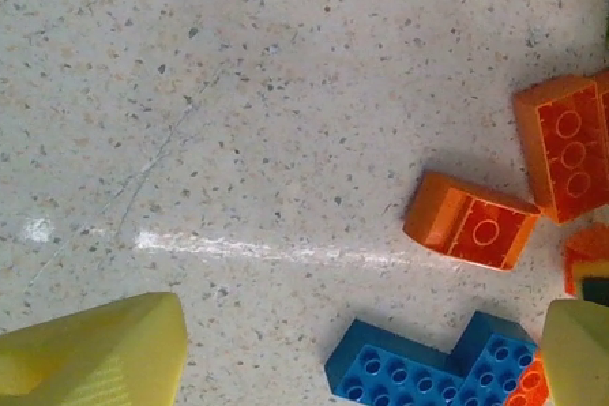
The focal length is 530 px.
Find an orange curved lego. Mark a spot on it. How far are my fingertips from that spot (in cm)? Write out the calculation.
Where the fingertips would meet: at (362, 324), depth ≈ 9.3 cm
Orange curved lego: at (472, 220), depth ≈ 24.2 cm
Ahead = object depth − fingertip depth = 24.2 − 9.3 = 14.9 cm
Right of the fingertips ≈ 5.2 cm
Down from the fingertips ≈ 0.7 cm
Total distance = √(ahead² + right² + down²) = √(14.9² + 5.2² + 0.7²) = 15.8 cm
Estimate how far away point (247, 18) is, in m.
0.211
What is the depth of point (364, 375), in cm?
25.3
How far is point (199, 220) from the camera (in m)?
0.230
